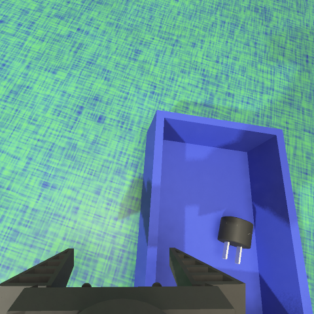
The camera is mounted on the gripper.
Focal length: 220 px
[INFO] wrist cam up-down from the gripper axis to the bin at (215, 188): 3.8 cm up.
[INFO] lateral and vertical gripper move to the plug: 10.5 cm right, 0.2 cm up.
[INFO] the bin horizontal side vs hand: Right.
